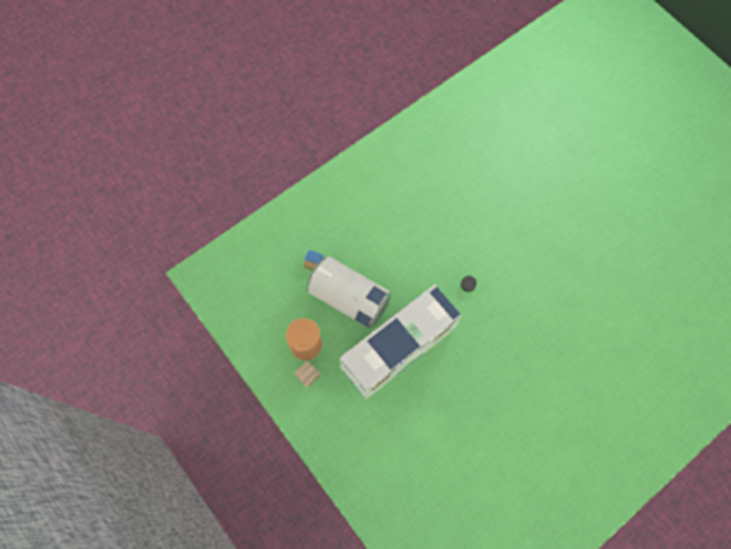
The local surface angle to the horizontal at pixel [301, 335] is 0 degrees.
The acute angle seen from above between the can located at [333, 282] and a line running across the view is 32 degrees.
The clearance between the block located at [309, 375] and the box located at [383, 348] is 0.03 metres.
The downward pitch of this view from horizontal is 71 degrees.
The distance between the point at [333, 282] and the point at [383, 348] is 0.13 metres.
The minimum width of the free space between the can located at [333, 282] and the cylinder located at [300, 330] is 0.04 metres.
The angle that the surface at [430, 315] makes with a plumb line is 90 degrees.
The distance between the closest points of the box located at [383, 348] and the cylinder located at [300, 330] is 0.04 metres.
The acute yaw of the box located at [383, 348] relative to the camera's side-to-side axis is 38 degrees.
